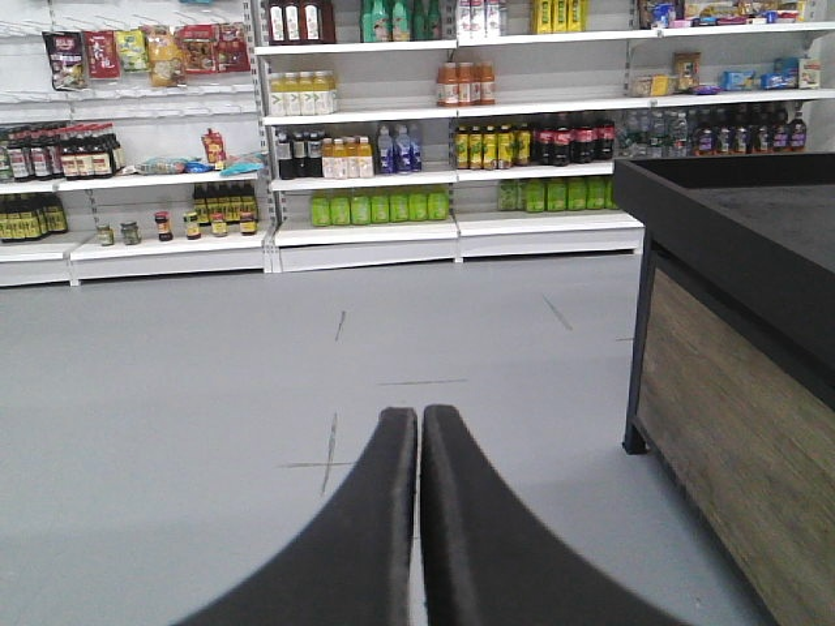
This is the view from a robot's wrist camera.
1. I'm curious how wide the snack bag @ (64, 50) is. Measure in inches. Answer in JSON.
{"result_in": 6}
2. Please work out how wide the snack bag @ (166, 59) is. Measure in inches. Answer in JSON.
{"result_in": 6}
